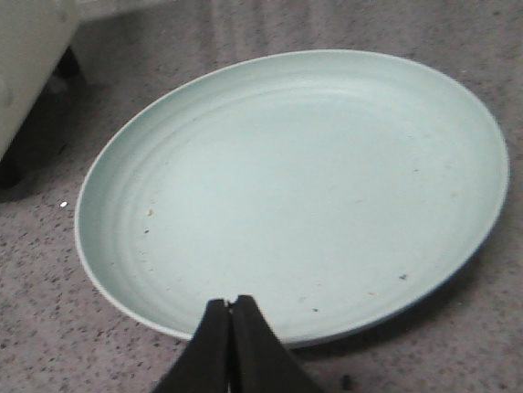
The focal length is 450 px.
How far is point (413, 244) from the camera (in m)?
0.197
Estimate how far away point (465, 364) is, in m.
0.160
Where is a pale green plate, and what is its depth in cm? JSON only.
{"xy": [304, 183], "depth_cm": 23.9}
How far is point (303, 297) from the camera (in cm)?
19.2
